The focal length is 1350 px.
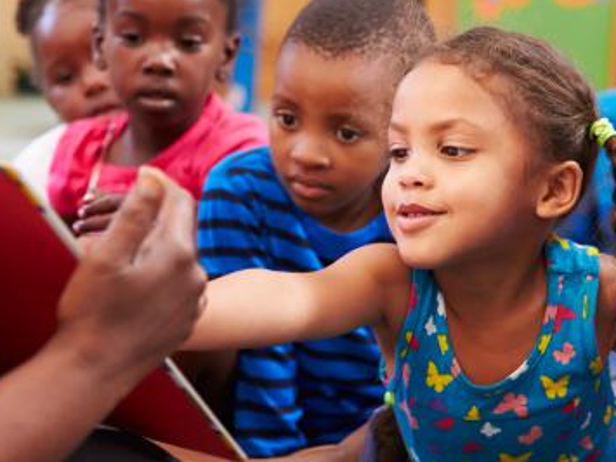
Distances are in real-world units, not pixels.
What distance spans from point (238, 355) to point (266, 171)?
278 millimetres

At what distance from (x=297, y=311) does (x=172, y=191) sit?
0.48 m

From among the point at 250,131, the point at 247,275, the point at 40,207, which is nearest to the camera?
the point at 40,207

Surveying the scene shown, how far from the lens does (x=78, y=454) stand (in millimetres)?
1058

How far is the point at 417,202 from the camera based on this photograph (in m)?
1.41

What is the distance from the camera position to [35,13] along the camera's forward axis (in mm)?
3462

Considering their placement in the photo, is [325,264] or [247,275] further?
[325,264]

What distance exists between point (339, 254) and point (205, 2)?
0.76 m

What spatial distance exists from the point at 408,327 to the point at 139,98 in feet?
3.60

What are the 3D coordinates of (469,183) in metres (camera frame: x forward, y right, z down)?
(1.42, 0.17, -0.05)

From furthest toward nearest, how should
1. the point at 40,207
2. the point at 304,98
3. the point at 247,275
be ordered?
the point at 304,98 > the point at 247,275 > the point at 40,207

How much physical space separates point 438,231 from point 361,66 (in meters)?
0.57

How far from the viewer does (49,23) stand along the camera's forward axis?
9.83 ft

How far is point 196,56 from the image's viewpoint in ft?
8.14

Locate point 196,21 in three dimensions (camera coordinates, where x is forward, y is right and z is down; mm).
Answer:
(2496, -207, -390)

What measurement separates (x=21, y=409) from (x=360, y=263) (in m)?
0.67

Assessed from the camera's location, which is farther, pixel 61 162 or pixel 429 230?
pixel 61 162

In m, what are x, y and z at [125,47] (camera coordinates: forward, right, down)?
(2.47, -0.34, -0.34)

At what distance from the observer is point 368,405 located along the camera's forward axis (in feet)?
6.50

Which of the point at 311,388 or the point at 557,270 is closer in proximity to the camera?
the point at 557,270

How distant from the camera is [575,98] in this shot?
149cm

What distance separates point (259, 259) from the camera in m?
1.96

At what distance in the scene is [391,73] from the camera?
1.94 m
